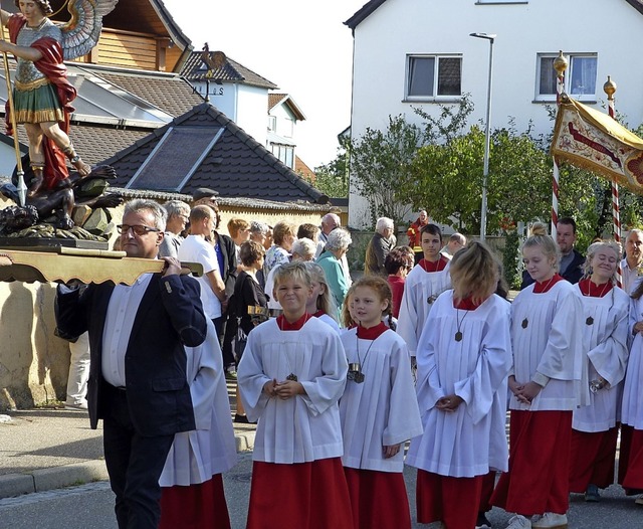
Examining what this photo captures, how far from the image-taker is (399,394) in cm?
670

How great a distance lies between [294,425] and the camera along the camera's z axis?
6.30 meters

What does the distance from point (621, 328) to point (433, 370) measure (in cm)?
216

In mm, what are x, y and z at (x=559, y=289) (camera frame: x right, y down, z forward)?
(1498, 155, 7594)

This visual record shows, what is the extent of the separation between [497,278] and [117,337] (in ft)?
8.45

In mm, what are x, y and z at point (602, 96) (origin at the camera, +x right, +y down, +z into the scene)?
(8516, -5103, 36531)

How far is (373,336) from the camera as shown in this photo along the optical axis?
6.80 metres

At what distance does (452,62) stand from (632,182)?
1014 inches

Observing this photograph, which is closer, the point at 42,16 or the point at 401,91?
the point at 42,16

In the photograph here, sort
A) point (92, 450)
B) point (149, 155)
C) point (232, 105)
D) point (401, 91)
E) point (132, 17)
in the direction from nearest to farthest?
point (92, 450), point (149, 155), point (132, 17), point (401, 91), point (232, 105)

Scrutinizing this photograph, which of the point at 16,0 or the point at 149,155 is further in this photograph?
the point at 149,155

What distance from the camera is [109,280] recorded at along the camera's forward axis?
5.44 meters

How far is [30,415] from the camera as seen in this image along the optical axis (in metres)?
10.5

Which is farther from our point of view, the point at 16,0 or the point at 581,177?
the point at 581,177

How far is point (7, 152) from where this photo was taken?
862 inches

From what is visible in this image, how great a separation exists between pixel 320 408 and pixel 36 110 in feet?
7.95

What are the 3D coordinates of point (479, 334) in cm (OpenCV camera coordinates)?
(94, 41, 714)

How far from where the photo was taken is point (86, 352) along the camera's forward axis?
11.0 metres

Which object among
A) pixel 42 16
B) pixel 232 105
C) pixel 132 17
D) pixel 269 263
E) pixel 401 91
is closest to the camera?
pixel 42 16

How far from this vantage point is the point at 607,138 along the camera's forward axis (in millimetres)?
13148

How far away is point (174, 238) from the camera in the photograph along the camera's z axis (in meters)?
9.84

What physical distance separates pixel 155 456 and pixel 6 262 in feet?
3.83

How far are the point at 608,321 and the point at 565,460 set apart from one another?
155 cm
